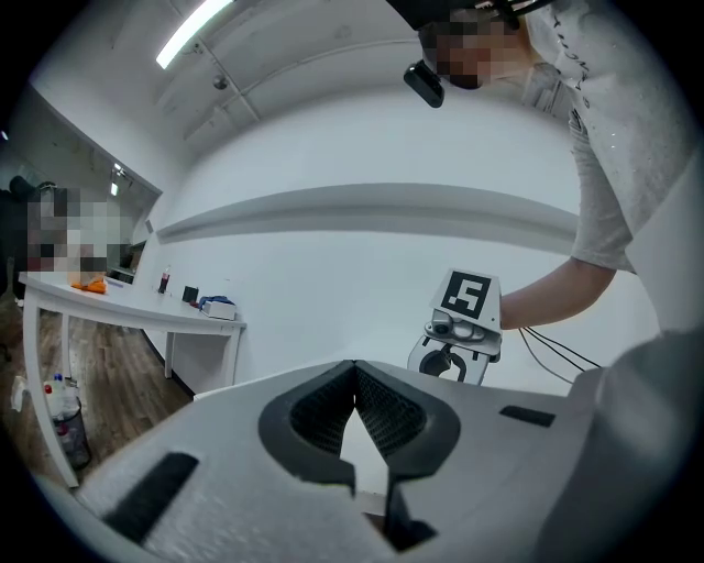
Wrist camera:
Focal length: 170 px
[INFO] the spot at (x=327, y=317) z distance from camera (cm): 73.2
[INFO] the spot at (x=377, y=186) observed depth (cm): 69.3
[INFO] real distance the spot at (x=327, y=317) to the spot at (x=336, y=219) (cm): 52.0
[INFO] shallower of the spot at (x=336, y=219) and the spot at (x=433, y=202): spot at (x=433, y=202)
